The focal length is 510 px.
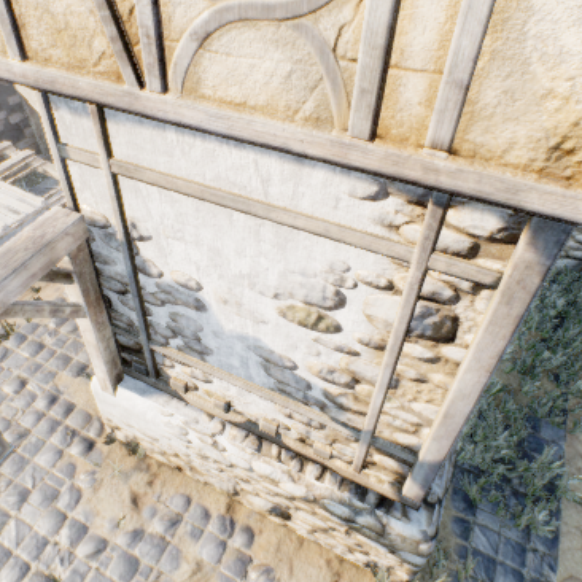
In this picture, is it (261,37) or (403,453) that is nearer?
(261,37)

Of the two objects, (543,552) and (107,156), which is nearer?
(107,156)

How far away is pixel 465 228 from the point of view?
96.5 inches

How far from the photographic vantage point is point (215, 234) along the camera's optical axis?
316 cm

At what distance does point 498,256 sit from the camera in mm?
2483

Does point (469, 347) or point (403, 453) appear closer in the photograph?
point (469, 347)

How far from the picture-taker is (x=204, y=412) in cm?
469

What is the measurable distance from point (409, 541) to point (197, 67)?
378 cm

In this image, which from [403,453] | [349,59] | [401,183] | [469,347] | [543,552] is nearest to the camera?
[349,59]

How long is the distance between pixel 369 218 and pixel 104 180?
1.79 meters

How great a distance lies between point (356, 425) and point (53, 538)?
319cm

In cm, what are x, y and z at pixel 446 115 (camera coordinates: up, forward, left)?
(65, 190, -56)

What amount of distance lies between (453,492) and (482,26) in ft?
15.8

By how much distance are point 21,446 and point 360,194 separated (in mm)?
4833

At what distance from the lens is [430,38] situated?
1783mm

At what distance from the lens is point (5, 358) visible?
6.12 meters

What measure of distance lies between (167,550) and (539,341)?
16.0 ft

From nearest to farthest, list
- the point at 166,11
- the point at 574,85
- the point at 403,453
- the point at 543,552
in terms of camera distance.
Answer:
the point at 574,85, the point at 166,11, the point at 403,453, the point at 543,552

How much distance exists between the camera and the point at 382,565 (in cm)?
462

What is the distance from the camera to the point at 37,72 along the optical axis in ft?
8.28

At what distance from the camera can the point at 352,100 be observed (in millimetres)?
1995

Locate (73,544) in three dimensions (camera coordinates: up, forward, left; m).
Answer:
(-2.39, 4.74, 2.07)

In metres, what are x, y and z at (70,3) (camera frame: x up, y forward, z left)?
(1.35, 2.23, 1.04)
